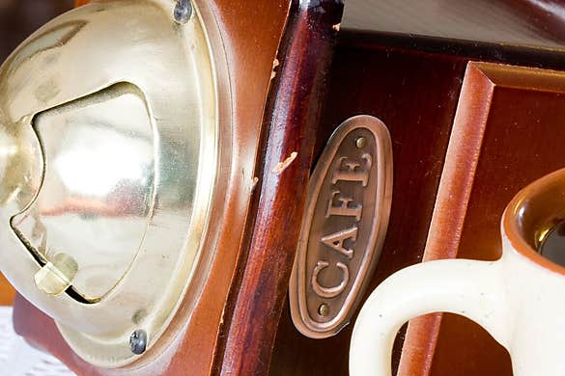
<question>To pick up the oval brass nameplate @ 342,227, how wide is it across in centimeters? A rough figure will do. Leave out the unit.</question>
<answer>2</answer>
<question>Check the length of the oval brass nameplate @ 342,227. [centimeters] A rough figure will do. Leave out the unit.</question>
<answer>5</answer>
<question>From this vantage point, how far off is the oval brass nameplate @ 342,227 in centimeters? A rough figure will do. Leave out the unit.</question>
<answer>40</answer>
